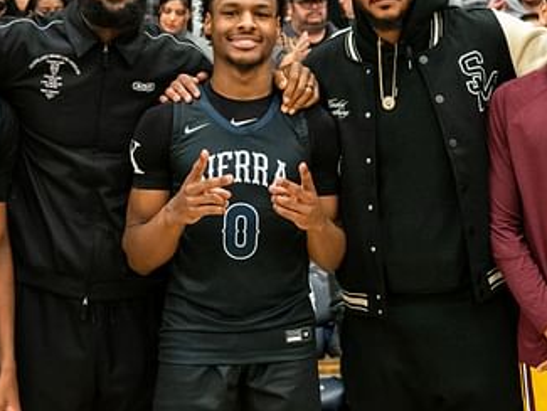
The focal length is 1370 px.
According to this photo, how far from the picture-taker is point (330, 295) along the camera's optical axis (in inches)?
280

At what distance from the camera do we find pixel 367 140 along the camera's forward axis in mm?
4412

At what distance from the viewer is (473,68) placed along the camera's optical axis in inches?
177

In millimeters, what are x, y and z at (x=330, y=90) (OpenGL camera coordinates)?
(189, 380, -4509)

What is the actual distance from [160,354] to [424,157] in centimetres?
105

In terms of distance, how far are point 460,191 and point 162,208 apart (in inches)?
37.4

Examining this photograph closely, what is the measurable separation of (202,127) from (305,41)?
1.98 ft

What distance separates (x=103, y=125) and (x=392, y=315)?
3.69ft

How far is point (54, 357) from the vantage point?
4.45 metres

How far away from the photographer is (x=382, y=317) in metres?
4.41

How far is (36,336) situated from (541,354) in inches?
63.9

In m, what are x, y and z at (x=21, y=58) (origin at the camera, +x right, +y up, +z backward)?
(-0.83, 0.48, -4.49)

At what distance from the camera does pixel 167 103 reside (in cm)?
435

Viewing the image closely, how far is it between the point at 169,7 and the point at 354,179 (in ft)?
16.1

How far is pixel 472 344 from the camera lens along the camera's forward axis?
4397mm

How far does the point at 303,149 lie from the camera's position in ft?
14.2

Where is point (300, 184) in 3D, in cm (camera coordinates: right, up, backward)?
(8, 7, -425)

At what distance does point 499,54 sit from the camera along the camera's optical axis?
180 inches
